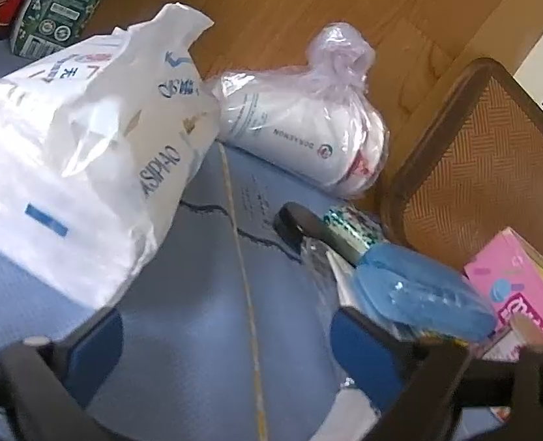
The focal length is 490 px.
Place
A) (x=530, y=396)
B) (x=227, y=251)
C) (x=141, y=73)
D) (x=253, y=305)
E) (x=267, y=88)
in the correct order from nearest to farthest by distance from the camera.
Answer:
1. (x=530, y=396)
2. (x=141, y=73)
3. (x=253, y=305)
4. (x=227, y=251)
5. (x=267, y=88)

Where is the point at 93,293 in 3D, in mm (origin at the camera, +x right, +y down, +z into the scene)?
(-65, 27, 168)

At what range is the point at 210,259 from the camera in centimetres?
25.3

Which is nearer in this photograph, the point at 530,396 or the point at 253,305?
the point at 530,396

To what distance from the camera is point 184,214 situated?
27.1 cm

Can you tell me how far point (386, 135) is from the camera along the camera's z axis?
1.469ft

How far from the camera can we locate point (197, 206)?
0.938ft

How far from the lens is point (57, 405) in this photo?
0.233 ft

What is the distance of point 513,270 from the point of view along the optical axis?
0.469 meters

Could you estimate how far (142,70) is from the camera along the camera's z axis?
0.590 feet

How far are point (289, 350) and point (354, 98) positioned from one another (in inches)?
10.86

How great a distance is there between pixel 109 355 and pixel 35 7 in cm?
28.5

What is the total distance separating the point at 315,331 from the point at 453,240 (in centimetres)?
37.8

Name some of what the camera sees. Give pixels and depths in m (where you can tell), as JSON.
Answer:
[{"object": "bagged white roll", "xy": [308, 141], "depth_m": 0.421}, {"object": "white tissue pack", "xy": [80, 160], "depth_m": 0.147}, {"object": "pink box", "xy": [530, 310]}]

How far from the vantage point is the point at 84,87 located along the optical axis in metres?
0.144

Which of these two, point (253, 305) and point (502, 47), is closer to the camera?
point (253, 305)

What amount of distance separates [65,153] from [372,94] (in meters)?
0.441

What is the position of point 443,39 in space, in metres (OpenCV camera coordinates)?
(0.200, -0.204, 0.502)
